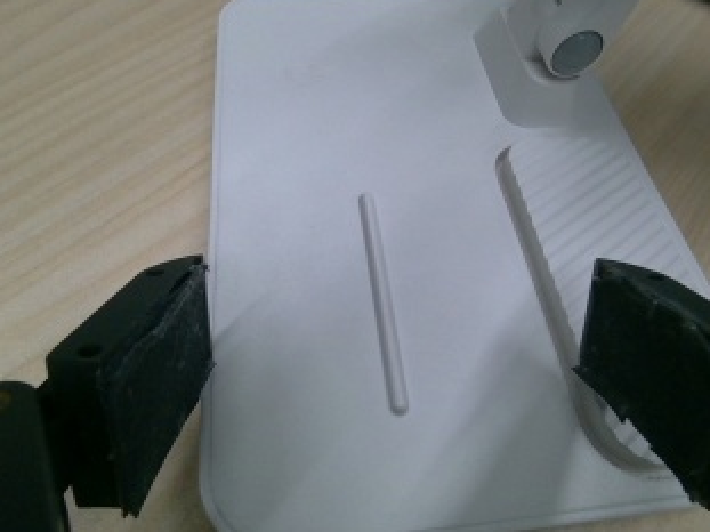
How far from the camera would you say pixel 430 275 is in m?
0.118

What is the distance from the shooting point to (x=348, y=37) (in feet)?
0.556

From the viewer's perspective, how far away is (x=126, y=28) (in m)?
0.173

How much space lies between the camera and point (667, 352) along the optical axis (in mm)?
73

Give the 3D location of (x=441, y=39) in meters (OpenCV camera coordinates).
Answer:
(0.031, -0.080, 0.173)

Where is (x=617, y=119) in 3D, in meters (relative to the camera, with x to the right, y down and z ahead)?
(0.087, -0.048, 0.162)

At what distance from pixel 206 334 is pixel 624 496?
0.086 m

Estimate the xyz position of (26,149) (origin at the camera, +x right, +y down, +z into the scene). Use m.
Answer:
(-0.094, -0.033, 0.140)

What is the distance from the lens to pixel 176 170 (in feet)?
0.470

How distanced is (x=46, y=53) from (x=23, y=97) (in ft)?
0.069

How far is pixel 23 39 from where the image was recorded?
0.164 m

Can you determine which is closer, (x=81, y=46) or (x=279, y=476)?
(x=279, y=476)

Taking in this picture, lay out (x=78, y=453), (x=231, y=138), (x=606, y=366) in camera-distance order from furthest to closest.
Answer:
1. (x=231, y=138)
2. (x=606, y=366)
3. (x=78, y=453)

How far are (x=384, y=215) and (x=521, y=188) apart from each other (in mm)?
40

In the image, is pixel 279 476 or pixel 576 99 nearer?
pixel 279 476

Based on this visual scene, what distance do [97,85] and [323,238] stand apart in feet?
0.323

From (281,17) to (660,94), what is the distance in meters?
0.149

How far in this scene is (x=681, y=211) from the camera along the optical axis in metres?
0.161

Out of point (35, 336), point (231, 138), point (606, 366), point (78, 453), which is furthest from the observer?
point (231, 138)

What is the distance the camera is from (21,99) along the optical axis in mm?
150

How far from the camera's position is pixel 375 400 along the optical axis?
0.356 feet

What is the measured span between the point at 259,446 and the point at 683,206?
15.2cm
